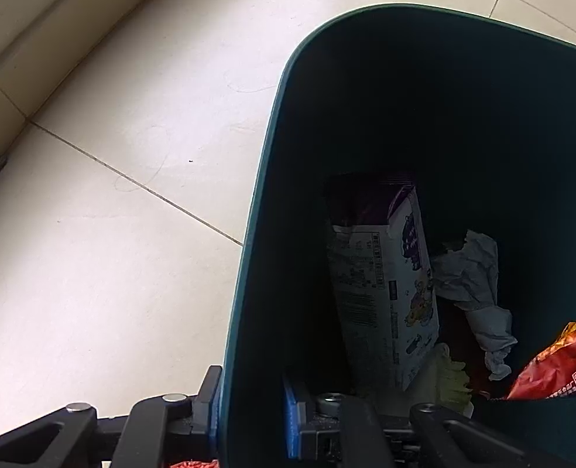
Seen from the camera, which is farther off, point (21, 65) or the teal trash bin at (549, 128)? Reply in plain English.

I think point (21, 65).

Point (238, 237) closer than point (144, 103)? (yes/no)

yes

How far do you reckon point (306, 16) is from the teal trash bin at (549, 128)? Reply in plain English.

17.0 in or so.

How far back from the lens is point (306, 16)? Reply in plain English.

Close to 21.1 in.

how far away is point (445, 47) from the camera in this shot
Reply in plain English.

6.6 in from the camera.

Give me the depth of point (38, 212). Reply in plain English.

17.7 in from the camera.

